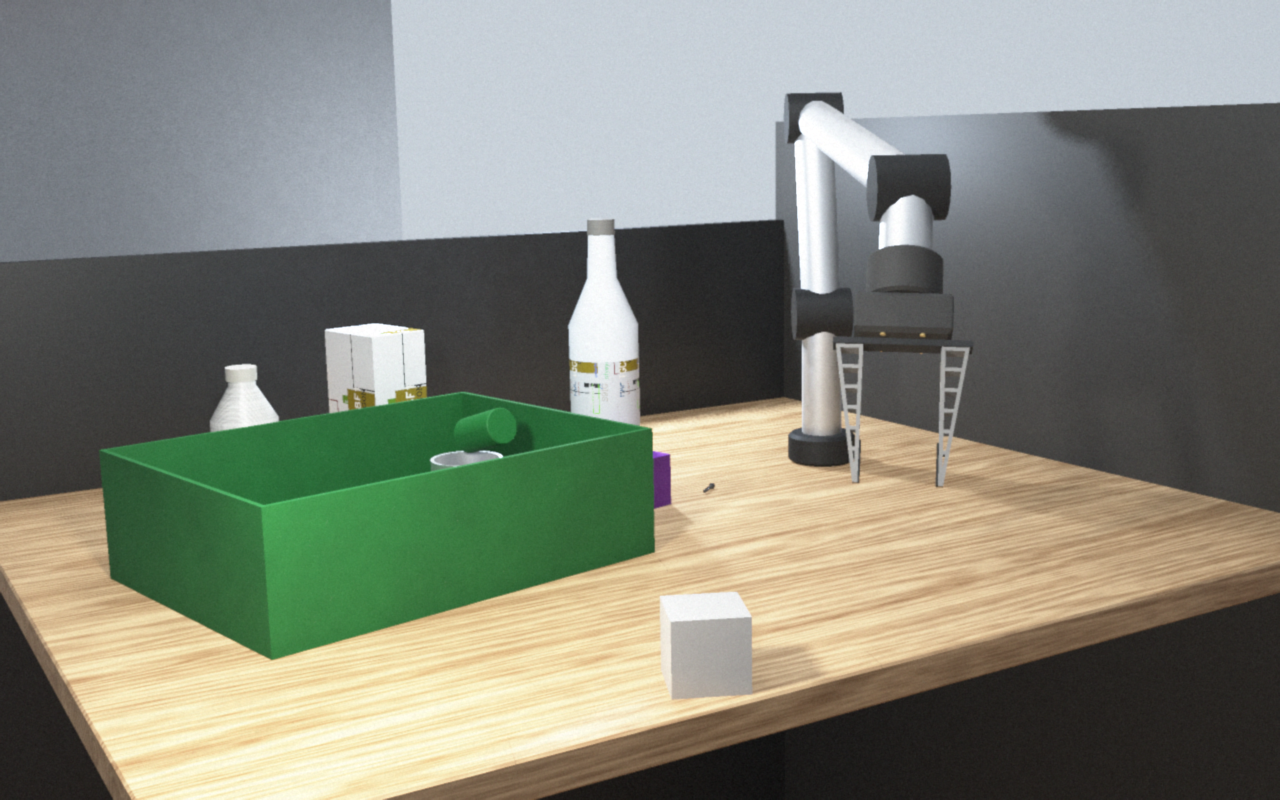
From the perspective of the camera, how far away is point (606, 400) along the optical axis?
1550 millimetres

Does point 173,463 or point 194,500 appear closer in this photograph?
point 194,500

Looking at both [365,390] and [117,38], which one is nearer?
[365,390]

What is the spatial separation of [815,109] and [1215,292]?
0.487 m

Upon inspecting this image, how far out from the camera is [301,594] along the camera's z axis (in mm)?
1102

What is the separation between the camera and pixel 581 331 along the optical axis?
5.066 feet

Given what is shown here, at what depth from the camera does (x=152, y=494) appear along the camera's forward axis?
1.214m

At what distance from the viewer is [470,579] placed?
1212 mm

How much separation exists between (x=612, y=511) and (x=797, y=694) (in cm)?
34.4

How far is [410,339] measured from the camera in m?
1.558

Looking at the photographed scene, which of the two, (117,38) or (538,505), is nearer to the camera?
(538,505)

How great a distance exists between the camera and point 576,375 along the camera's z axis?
155.9cm

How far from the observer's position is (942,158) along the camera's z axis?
1.288 metres

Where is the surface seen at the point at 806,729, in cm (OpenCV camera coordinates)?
(25.5, 50.5, 220.1)

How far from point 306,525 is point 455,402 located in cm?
45.8

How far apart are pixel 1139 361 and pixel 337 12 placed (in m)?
5.230

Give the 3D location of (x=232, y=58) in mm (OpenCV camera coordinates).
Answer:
(-1595, -1337, 5617)
